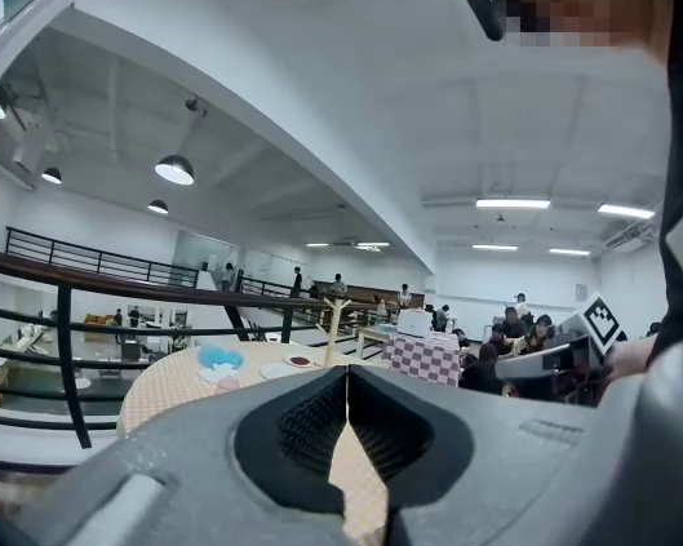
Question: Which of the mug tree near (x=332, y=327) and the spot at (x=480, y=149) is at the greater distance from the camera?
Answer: The spot at (x=480, y=149)

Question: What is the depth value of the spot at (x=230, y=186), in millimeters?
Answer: Roughly 4789 mm

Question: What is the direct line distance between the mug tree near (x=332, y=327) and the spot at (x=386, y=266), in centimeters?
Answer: Roughly 601 cm

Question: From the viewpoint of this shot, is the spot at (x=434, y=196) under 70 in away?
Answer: No

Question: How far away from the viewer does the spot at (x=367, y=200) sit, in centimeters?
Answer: Roughly 219 cm

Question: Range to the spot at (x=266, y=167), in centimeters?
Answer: Roughly 389 cm

